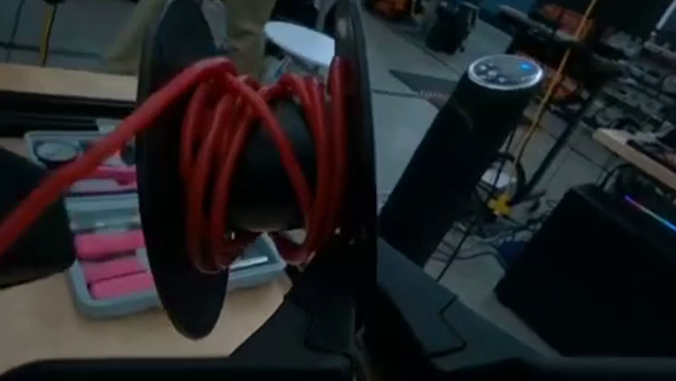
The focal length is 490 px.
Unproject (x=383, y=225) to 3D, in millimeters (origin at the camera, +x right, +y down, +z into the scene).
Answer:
(94, 73, 1054)

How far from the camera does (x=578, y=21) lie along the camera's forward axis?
2257mm

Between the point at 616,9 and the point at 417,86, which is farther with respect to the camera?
the point at 417,86

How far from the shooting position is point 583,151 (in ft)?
12.219

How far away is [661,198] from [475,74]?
1.712m

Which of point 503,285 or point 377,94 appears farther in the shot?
point 377,94

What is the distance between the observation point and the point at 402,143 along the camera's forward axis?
3.135 m

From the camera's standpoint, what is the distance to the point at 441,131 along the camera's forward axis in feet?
3.021

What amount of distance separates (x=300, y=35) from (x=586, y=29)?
1.324 meters

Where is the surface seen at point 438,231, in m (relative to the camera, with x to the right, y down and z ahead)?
(0.204, 0.082, 1.020)

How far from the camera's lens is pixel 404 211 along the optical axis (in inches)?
39.78

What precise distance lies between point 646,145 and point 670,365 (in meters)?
2.434

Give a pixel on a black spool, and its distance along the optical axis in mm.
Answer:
[259, 170], 109 mm

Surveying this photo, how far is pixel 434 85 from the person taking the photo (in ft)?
15.057

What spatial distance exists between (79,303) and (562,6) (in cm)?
250.4

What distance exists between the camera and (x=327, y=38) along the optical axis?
1.960 meters

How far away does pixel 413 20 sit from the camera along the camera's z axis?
5444 mm

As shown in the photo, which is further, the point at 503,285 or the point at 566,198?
the point at 503,285
